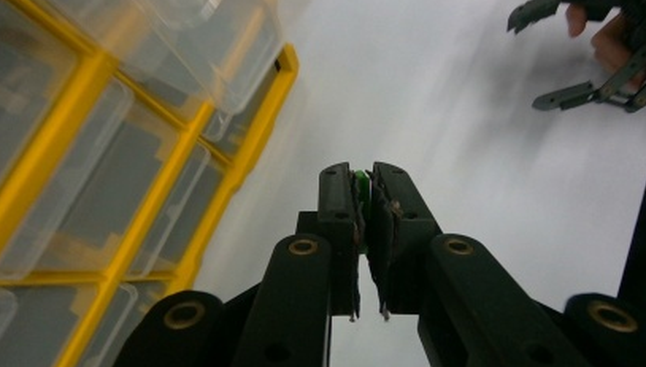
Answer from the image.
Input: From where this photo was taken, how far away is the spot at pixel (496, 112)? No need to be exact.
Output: The camera is 366 mm from the spot at pixel (496, 112).
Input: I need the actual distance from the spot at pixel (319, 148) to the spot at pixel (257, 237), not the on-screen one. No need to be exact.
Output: Around 116 mm, point to point.
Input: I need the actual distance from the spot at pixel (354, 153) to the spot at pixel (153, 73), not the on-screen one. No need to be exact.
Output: I get 216 mm.
